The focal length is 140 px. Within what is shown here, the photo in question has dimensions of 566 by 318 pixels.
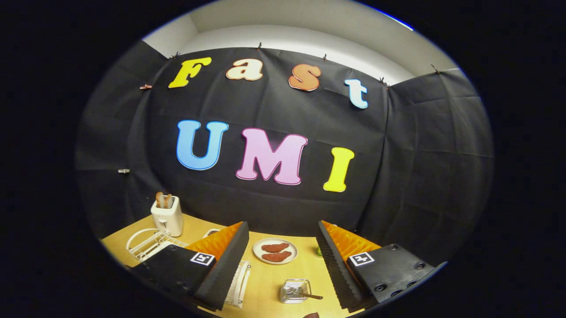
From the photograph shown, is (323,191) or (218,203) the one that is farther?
(323,191)

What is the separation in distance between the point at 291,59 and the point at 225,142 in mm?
757

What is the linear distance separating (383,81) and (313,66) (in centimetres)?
70.9

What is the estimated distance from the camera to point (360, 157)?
2.782 ft

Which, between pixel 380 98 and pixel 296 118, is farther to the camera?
pixel 380 98

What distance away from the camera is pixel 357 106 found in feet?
2.700

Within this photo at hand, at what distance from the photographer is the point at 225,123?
0.700m

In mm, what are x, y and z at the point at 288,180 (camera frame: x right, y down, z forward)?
(9, 98, 783)

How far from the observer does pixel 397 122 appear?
80.0cm

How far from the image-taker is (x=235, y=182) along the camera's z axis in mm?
738

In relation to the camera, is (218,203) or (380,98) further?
(380,98)

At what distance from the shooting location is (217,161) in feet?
2.341

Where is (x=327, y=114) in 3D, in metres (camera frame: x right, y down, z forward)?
(0.247, -0.344, 0.793)

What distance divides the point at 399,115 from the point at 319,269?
48.24 inches

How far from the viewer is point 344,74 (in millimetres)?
791

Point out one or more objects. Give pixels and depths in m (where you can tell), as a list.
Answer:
- white toaster [168,215]: 0.400 m
- white wire dish rack [148,244]
- pale wooden tabletop [269,282]
- round white plate [275,251]: 0.527 m
- small clear square basket [295,290]

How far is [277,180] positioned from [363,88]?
0.966 meters

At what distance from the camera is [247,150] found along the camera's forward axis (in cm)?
73.5
